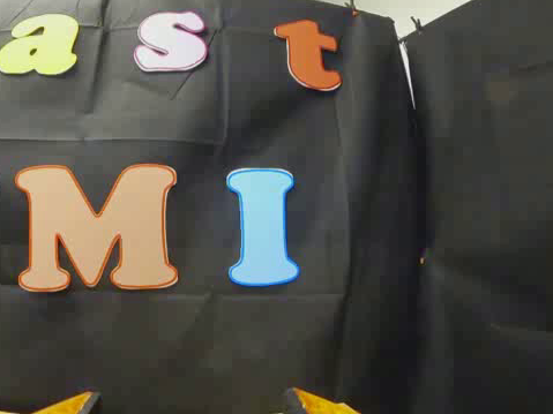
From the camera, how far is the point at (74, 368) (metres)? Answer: ~0.637 metres
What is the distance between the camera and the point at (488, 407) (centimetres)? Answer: ~73.7 centimetres
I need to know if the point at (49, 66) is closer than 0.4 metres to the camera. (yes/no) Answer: no
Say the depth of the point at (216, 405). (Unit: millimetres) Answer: ~720 millimetres
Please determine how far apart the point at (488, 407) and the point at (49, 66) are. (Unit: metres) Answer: ~1.503 metres
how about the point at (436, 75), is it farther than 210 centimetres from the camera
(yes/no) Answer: no
